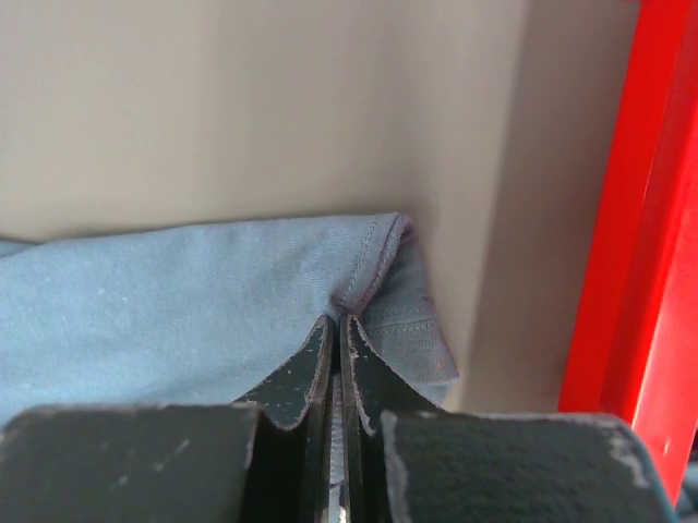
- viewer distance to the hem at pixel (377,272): 5.9 inches
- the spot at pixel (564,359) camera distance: 6.3 inches
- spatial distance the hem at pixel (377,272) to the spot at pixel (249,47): 3.7 inches
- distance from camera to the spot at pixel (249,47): 6.1 inches
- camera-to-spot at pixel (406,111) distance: 5.9 inches
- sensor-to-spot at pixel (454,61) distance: 5.8 inches
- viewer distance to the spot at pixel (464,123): 5.9 inches
